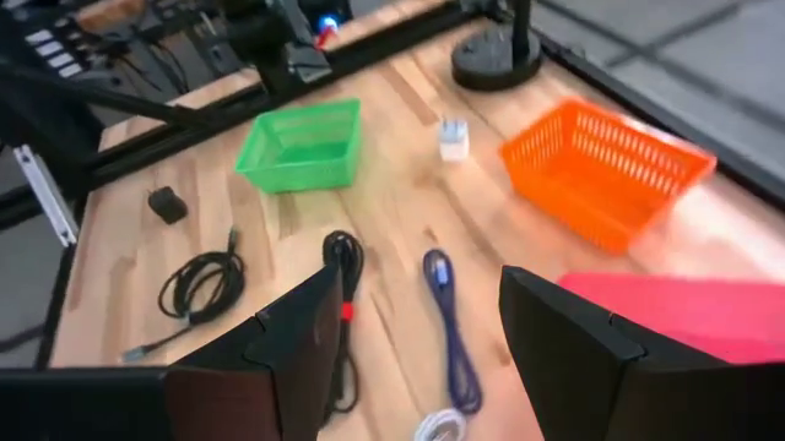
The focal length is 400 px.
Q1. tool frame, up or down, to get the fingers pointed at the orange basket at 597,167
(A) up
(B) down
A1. B

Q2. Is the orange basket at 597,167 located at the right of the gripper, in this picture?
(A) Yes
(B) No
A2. A

